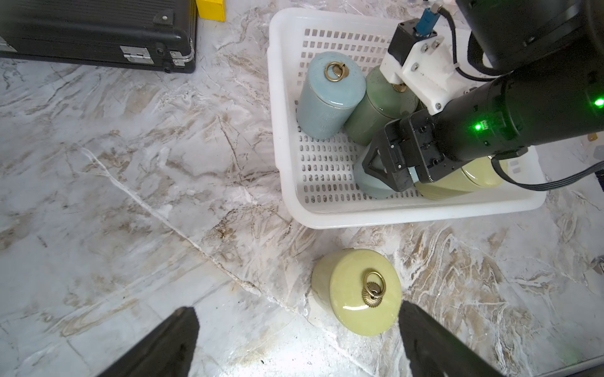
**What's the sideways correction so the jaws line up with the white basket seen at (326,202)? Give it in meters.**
0.04 m right

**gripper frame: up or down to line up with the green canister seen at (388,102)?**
up

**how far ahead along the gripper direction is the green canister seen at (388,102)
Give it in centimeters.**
roughly 23 cm

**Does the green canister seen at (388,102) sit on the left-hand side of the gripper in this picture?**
no

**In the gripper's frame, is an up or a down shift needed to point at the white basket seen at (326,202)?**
down

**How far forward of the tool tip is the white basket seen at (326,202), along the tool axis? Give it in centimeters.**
roughly 22 cm

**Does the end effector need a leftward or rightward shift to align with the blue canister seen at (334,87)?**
right

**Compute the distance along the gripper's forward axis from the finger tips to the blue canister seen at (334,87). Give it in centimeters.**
roughly 22 cm

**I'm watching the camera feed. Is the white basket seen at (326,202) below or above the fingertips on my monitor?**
above

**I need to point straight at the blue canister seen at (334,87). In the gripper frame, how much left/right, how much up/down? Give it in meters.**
0.04 m right, then 0.08 m up

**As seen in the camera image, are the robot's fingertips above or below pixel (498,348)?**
above

